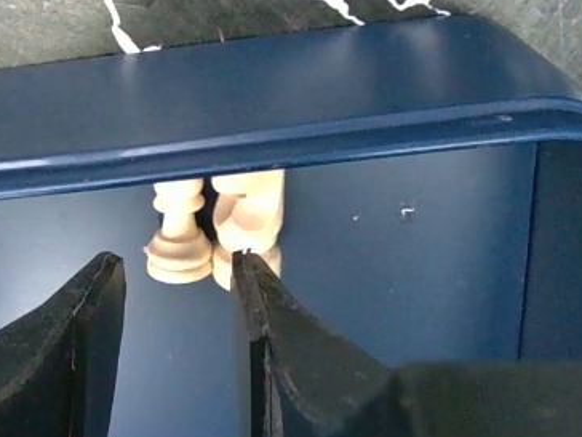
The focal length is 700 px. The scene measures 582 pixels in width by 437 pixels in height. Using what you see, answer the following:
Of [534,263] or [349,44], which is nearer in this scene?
[349,44]

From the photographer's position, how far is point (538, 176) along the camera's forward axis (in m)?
0.173

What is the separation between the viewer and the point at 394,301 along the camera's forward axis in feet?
0.625

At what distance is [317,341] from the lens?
0.096 meters

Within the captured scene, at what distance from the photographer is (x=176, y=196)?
0.159 meters

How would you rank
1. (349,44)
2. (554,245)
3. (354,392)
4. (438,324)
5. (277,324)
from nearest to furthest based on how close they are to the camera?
(354,392), (277,324), (349,44), (554,245), (438,324)

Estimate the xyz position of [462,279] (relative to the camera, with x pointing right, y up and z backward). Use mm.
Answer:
(44, -16, -188)

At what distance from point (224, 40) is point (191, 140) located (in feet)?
0.176

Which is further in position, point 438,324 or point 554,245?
point 438,324

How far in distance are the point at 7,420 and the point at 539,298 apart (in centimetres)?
14.3

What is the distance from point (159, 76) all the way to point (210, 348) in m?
0.088

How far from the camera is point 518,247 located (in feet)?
0.602

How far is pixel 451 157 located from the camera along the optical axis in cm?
16.9

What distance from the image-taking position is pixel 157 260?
16.2cm

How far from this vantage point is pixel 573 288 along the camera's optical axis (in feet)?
0.514

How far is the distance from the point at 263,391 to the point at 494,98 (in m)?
0.057

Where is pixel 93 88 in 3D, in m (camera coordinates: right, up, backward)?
(-0.039, 0.026, -0.133)

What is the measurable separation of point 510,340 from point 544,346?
19 mm

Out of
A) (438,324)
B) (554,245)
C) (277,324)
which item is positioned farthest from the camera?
(438,324)

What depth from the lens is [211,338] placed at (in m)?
0.193

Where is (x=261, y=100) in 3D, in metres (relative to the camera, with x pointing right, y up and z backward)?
(-0.005, 0.020, -0.119)

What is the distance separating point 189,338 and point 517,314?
3.49 inches

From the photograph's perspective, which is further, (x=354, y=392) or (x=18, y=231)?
(x=18, y=231)
